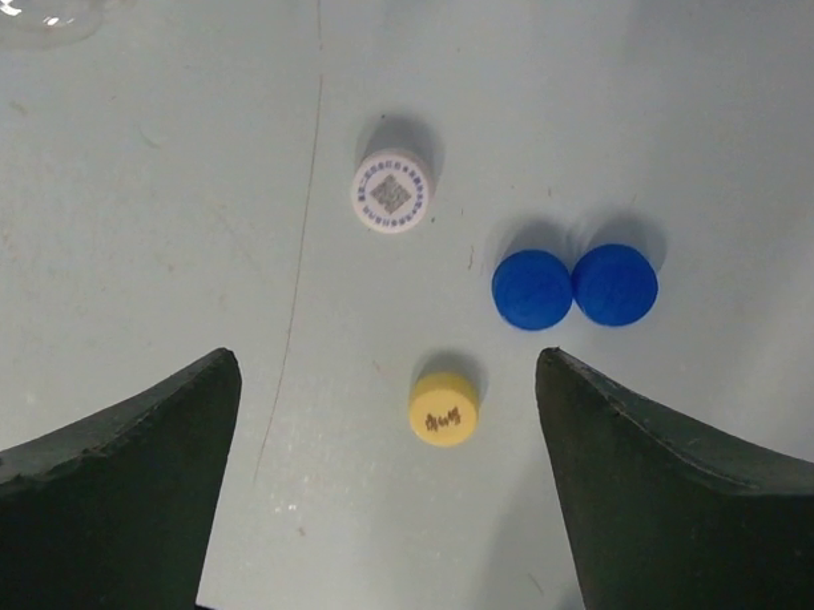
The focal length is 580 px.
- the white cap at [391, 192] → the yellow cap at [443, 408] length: 9.2 cm
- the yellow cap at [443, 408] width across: 2.9 cm
